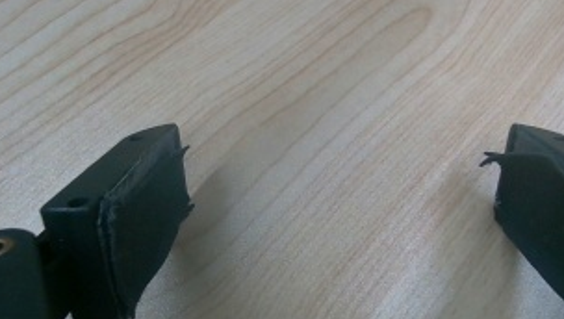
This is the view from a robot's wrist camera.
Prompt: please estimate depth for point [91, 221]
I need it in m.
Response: 0.06 m

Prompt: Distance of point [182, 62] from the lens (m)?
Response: 0.12 m

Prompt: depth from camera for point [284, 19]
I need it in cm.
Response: 13 cm

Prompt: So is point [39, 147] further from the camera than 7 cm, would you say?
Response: yes

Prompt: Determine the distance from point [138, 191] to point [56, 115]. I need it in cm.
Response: 6 cm

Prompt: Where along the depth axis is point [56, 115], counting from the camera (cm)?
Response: 12 cm

